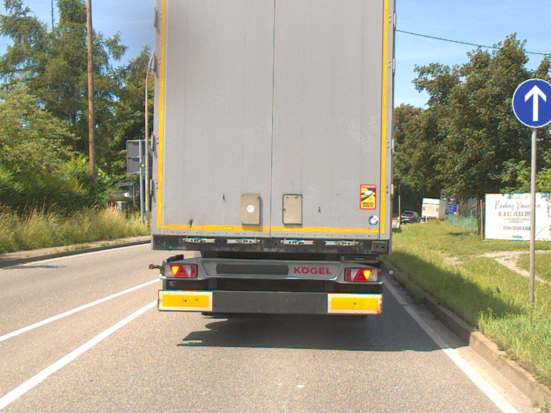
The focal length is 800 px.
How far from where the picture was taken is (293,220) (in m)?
8.57

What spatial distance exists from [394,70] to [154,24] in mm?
2524

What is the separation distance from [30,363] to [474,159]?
31.7 m

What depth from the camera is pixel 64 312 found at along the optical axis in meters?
11.1

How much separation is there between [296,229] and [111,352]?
2244 millimetres

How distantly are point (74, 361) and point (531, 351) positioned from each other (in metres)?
4.32

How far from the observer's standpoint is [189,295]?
857 cm

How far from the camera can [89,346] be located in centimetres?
858

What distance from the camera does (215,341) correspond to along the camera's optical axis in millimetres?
8910

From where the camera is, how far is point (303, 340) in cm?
902

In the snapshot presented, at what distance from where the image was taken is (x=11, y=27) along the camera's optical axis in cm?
4005

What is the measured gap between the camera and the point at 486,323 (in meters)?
8.79

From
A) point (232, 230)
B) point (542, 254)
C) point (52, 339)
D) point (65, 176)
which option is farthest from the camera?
point (65, 176)

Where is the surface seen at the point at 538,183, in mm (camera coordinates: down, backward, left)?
(-991, -35725, -11920)

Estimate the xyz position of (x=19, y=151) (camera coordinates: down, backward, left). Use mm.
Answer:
(-1625, -25277, 8021)

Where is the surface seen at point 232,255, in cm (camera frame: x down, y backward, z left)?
(59, -1013, 54)

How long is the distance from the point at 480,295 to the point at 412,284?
2.35m

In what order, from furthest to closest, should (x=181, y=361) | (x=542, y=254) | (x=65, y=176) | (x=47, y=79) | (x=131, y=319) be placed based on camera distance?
1. (x=47, y=79)
2. (x=65, y=176)
3. (x=542, y=254)
4. (x=131, y=319)
5. (x=181, y=361)

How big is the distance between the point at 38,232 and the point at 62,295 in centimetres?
1175

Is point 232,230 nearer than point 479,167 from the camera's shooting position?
Yes

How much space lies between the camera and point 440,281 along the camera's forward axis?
13555 mm

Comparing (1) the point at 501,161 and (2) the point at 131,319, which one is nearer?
(2) the point at 131,319

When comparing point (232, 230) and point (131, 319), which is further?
point (131, 319)
